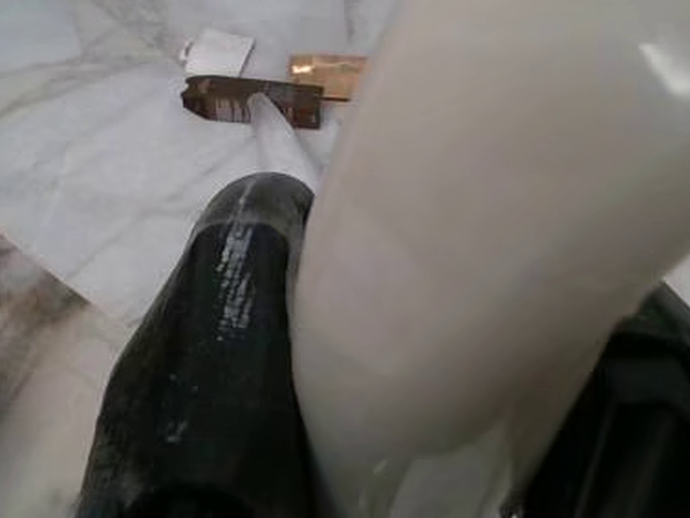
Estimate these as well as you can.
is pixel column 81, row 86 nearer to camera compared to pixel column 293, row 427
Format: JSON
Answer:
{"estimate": false}
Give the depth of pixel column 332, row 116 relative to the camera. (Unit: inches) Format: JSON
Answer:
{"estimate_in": 40.3}
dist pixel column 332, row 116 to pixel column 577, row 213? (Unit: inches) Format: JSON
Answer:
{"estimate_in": 38.4}
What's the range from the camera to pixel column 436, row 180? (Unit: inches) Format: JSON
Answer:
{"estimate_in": 3.1}
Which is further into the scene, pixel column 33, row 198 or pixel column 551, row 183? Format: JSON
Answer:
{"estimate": "pixel column 33, row 198"}
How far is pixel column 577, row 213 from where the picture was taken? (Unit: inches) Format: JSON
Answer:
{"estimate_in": 2.8}
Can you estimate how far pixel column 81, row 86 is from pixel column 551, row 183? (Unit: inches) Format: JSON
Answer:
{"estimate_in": 42.8}
